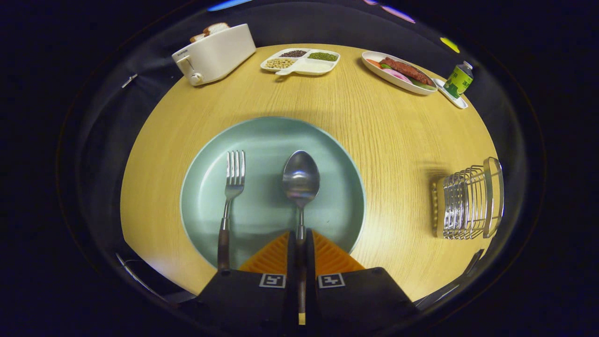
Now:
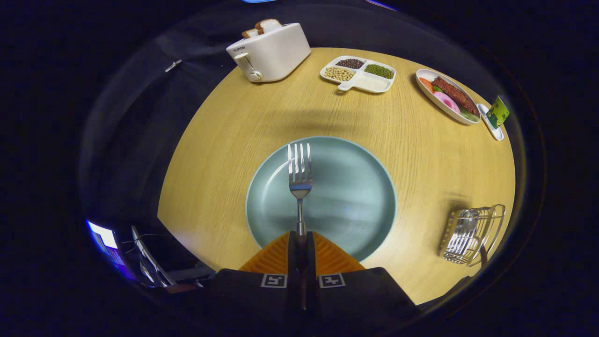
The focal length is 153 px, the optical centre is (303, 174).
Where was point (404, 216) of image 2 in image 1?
[377, 199]
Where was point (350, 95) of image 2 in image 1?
[291, 81]
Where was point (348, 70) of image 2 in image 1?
[289, 59]
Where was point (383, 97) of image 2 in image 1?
[327, 77]
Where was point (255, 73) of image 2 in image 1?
[196, 75]
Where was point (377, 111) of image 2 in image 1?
[321, 91]
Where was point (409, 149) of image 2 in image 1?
[363, 123]
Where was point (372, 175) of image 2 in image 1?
[324, 155]
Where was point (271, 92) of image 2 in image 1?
[211, 92]
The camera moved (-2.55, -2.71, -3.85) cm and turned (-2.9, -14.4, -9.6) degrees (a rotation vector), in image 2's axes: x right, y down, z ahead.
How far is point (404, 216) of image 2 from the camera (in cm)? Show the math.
In image 1: (377, 199)
Lens distortion: too large to triangulate
Depth by eye: about 17.2 cm
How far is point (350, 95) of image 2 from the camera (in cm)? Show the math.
In image 1: (291, 81)
Lens distortion: too large to triangulate
Depth by eye: about 25.8 cm
